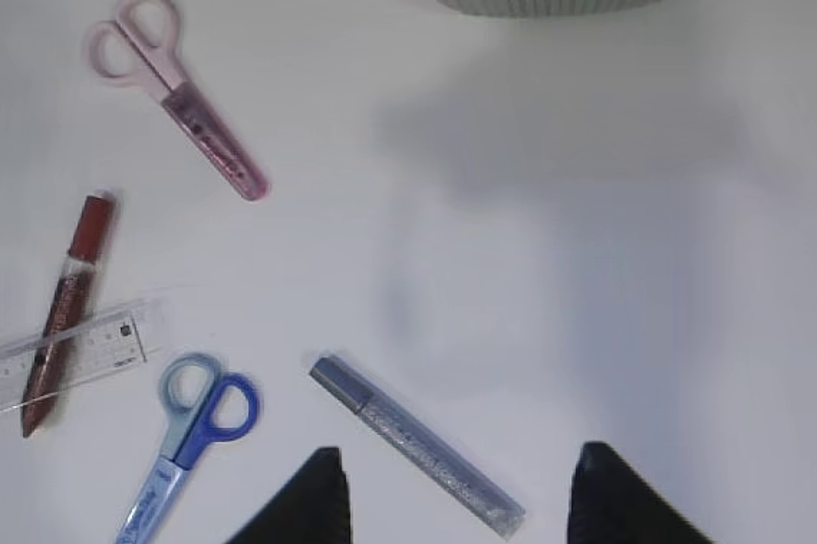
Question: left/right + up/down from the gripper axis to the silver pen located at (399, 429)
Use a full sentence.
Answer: It's 2 cm left and 12 cm down in the gripper's frame.

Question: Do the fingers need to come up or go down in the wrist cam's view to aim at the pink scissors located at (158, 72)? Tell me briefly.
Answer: I'd say up.

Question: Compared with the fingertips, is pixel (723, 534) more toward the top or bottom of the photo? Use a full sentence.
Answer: Pixel (723, 534) is closer to the bottom edge than the fingertips.

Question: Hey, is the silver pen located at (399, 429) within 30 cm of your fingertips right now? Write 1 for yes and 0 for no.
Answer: 1

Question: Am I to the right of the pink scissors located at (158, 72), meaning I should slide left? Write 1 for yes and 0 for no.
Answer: 1

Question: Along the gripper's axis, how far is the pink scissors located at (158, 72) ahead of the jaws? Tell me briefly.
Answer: Approx. 29 cm.

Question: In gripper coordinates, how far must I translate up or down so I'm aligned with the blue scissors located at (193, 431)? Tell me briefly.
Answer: Go 13 cm down.

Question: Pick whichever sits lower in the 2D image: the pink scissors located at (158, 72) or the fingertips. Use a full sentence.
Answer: In the 2D image, the fingertips appear lower than the pink scissors located at (158, 72).

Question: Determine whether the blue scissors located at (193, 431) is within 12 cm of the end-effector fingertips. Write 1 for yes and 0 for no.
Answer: 0

